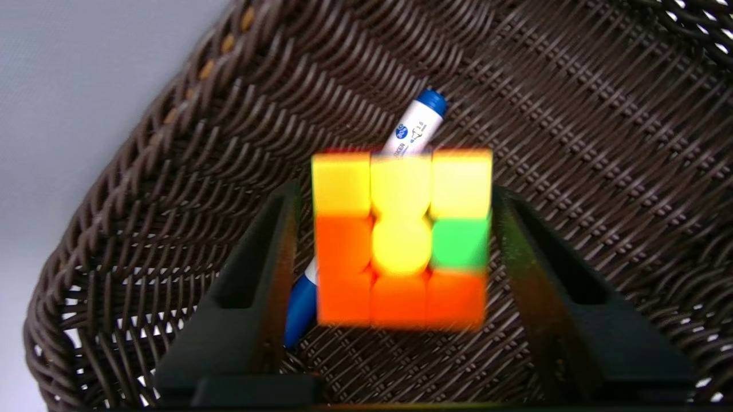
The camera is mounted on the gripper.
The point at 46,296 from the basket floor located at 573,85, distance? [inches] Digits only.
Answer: 9.1
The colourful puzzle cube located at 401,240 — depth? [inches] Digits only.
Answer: 5.2
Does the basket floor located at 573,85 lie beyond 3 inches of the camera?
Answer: yes
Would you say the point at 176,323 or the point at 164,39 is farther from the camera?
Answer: point at 176,323
